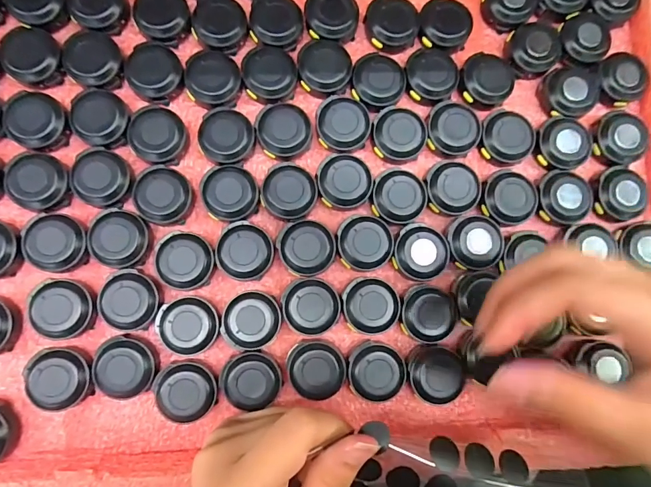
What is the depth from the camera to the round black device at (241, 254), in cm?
21.3
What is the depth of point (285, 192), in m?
0.214
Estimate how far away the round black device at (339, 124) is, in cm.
22.4
